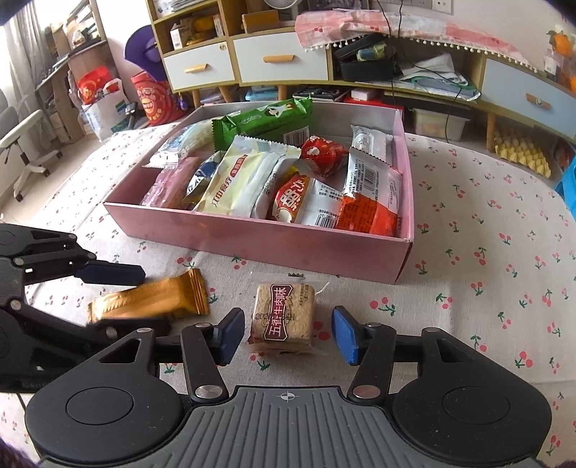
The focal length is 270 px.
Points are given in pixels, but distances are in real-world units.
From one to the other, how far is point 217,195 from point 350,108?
184 millimetres

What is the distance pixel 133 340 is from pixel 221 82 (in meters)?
1.17

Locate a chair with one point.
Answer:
[18,129]

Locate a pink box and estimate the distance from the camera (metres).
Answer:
[288,248], 0.173 metres

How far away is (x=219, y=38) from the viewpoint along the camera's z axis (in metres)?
0.79

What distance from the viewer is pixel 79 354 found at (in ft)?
0.32

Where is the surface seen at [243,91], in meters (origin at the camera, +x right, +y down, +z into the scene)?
(-0.202, -0.695, 1.033)

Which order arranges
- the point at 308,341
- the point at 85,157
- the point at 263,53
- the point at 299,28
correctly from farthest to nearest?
the point at 85,157, the point at 263,53, the point at 299,28, the point at 308,341

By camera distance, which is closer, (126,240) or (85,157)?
(126,240)

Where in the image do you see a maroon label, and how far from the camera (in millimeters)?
[283,315], 133 millimeters

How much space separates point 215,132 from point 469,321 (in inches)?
10.68

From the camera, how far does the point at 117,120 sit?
4.387 ft

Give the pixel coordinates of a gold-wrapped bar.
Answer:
[151,299]

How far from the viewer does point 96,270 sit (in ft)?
0.52

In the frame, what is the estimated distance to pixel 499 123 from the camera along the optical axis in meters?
0.79

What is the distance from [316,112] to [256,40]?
0.79 m

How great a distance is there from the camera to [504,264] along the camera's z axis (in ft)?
0.54

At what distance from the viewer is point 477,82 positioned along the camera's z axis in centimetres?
61.2

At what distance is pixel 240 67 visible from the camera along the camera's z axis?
88.2 centimetres

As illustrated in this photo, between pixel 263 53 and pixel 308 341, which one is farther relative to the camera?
pixel 263 53

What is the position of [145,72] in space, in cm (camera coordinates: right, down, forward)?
(-75.7, -92.4, 104.3)
